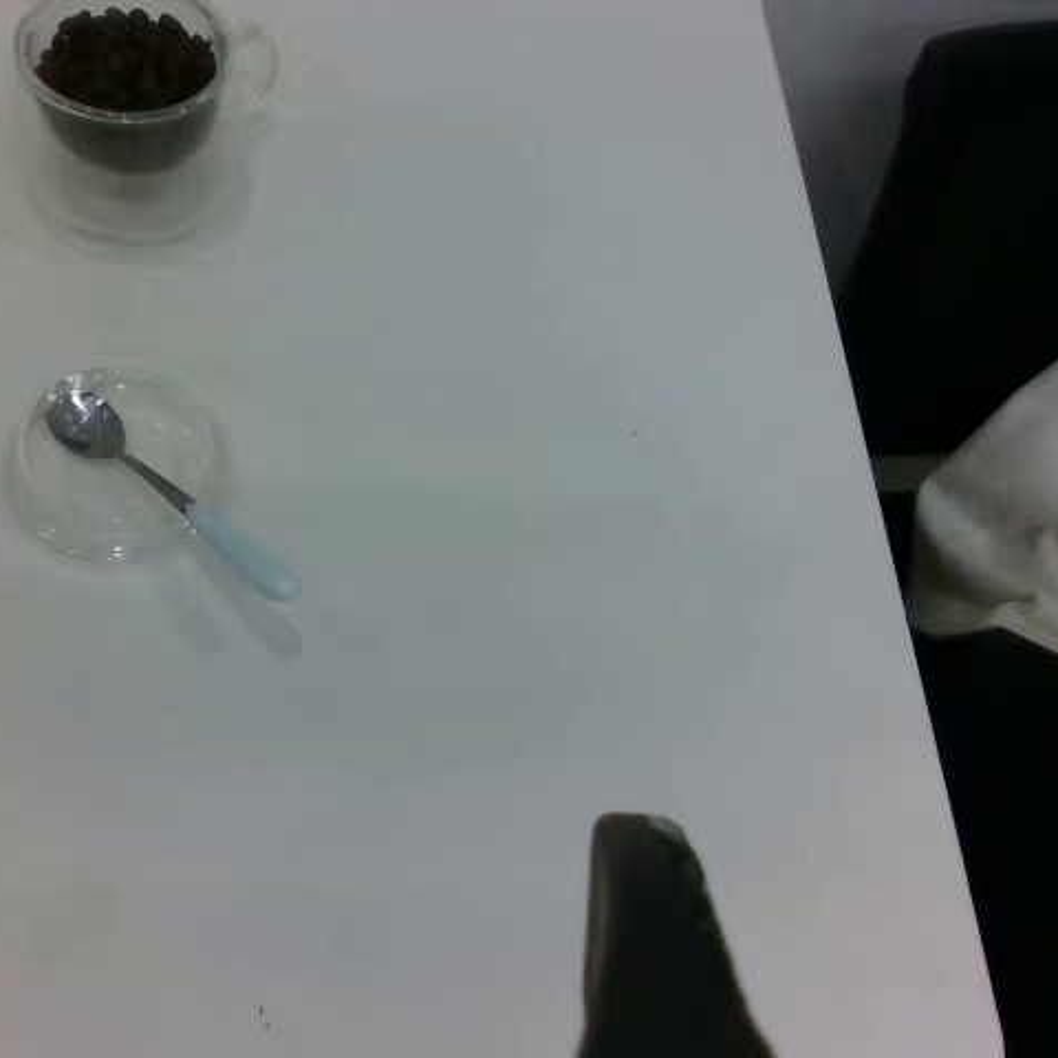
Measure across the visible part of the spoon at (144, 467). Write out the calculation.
Actual span ~ 12.6 cm
Edge pixels: (53, 399), (300, 584)
Apparent span = sqrt((300 - 53)**2 + (584 - 399)**2) = 309 px
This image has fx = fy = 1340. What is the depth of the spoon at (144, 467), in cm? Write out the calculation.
Depth = focal length * actual span / apparent span = 1340 * 12.6 / 309 = 54.6 cm
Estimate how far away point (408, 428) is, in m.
0.559
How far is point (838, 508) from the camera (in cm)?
56.0
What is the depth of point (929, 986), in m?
0.463
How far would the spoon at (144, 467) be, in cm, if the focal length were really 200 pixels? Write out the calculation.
Depth = focal length * actual span / apparent span = 200 * 12.6 / 309 = 8.2 cm
